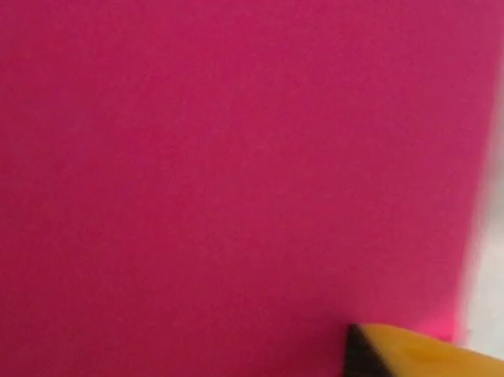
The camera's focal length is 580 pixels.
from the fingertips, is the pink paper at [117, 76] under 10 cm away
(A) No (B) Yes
B
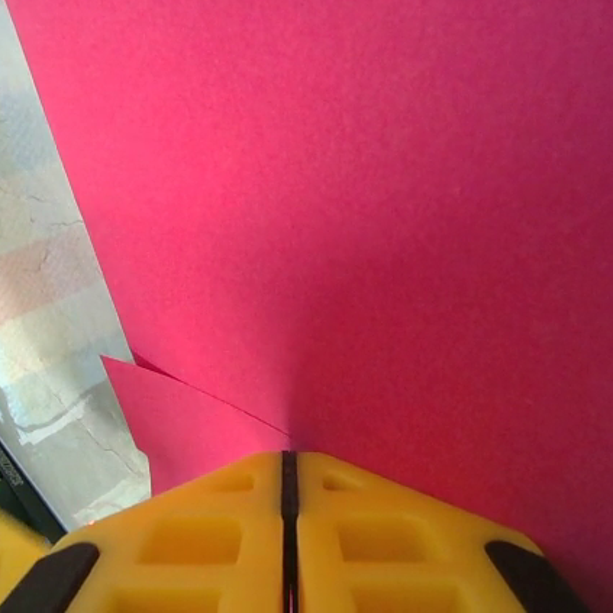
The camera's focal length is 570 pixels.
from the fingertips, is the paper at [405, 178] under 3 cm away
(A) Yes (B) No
B
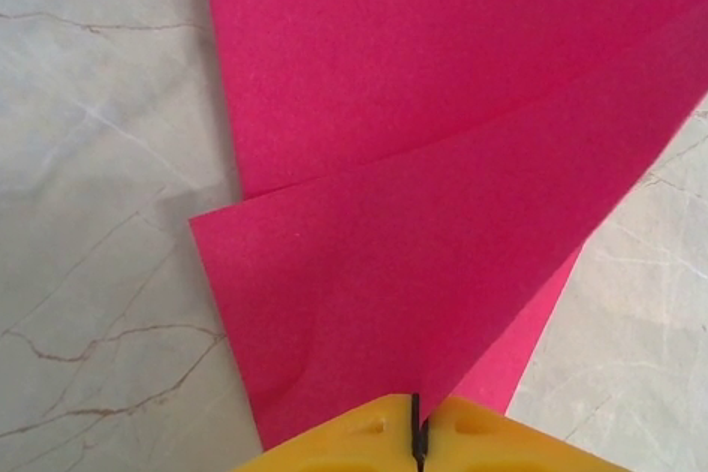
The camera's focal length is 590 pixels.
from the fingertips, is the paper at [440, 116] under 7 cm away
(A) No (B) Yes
B
